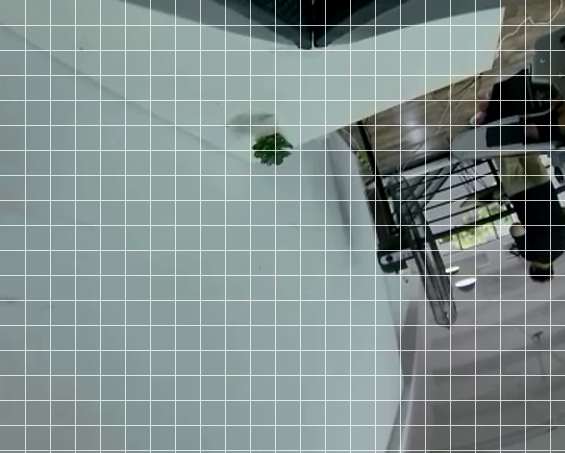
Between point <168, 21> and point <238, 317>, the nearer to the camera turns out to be point <168, 21>.
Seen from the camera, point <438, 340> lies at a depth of 4.1 metres.
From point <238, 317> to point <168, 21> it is 0.5 metres.
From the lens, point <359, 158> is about 2.2 metres away.
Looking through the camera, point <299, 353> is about 0.6 metres away.
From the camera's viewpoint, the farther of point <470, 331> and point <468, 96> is point <470, 331>.
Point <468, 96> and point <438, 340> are 4.6 metres apart.
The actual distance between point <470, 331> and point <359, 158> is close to 4.3 metres.
